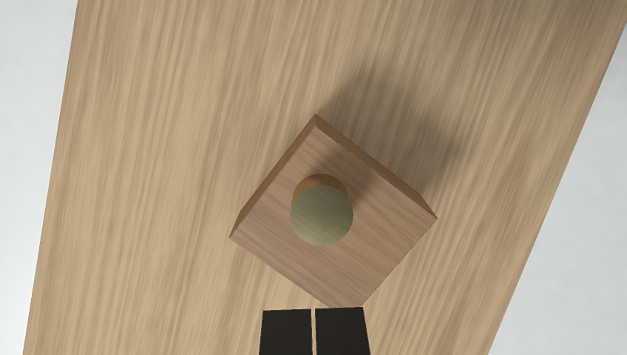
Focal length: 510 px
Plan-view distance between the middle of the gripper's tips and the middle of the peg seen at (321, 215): 1.2 centimetres
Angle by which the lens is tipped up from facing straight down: 15°
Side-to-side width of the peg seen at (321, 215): 2.4 centimetres
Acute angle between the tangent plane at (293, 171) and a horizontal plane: 0°
